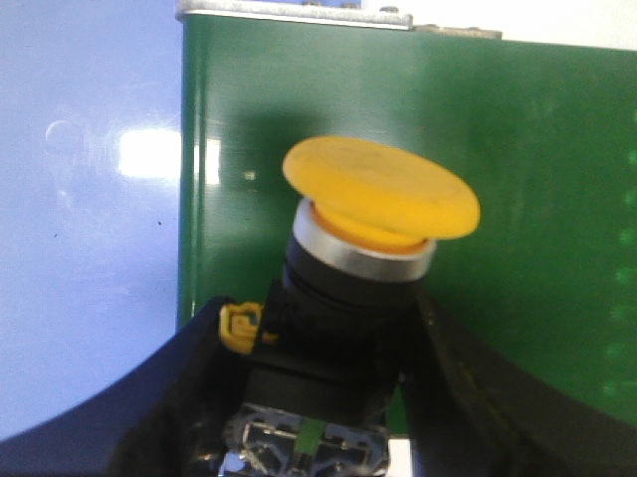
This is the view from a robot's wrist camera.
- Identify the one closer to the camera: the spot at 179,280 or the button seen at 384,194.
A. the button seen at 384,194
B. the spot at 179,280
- A. the button seen at 384,194
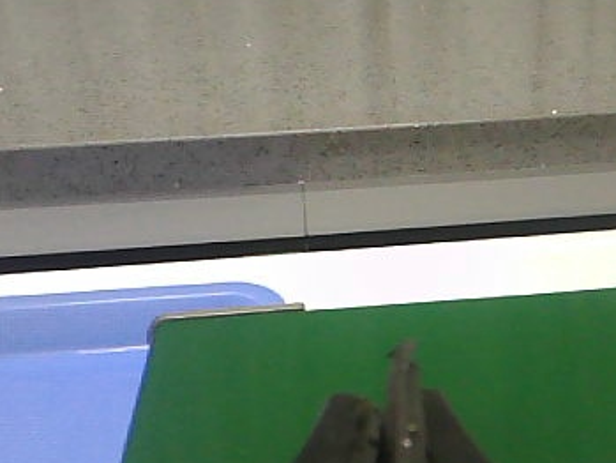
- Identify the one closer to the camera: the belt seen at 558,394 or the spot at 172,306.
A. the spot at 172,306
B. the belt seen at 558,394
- B. the belt seen at 558,394
